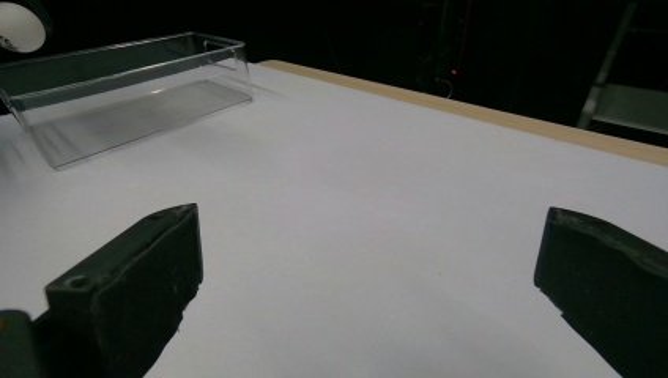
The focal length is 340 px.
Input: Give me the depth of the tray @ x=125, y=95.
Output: 37.0 cm
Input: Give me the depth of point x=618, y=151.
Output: 34.2 cm
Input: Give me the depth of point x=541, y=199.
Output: 27.1 cm
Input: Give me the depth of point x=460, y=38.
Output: 131.5 cm
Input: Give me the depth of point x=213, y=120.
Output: 43.6 cm
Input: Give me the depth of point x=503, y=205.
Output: 26.7 cm
